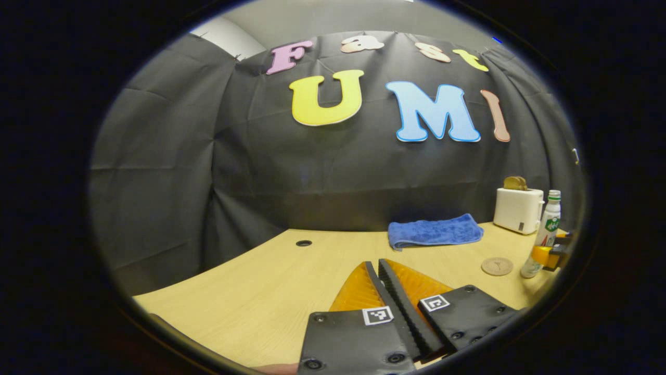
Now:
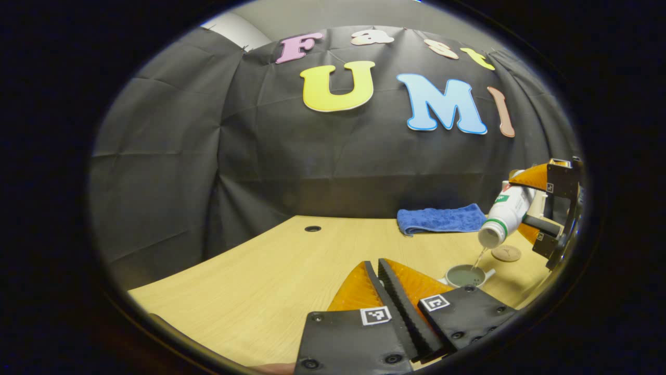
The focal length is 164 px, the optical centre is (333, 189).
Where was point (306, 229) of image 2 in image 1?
[297, 243]
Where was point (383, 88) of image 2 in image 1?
[372, 98]
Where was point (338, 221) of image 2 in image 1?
[330, 234]
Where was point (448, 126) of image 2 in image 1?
[439, 135]
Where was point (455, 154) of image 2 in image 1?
[446, 164]
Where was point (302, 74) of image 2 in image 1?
[291, 86]
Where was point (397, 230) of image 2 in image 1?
[387, 244]
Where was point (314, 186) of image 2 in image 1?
[305, 200]
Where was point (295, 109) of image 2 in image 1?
[285, 123]
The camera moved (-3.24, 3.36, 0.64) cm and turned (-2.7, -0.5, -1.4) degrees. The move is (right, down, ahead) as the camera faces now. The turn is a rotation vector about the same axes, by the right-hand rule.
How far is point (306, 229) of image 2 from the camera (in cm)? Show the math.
Match in image 1: (297, 243)
Lens distortion: too large to triangulate
Estimated depth ≈ 55.8 cm
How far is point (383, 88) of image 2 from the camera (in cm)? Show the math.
Match in image 1: (372, 98)
Lens distortion: too large to triangulate
Estimated depth ≈ 56.3 cm
